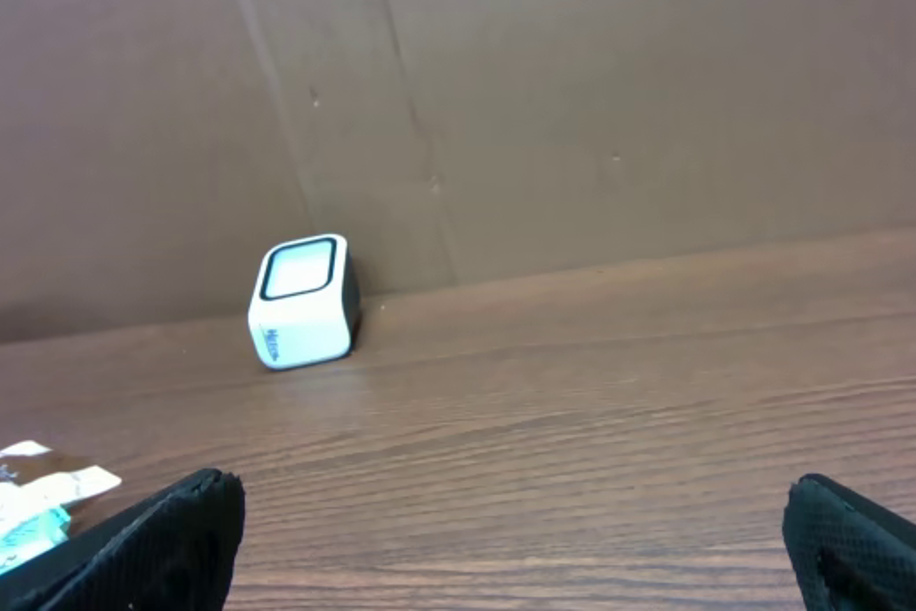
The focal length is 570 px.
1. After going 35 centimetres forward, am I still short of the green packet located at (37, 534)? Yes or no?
No.
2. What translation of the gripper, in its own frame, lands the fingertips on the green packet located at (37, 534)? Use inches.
11.3 to the left; 7.9 down; 6.8 forward
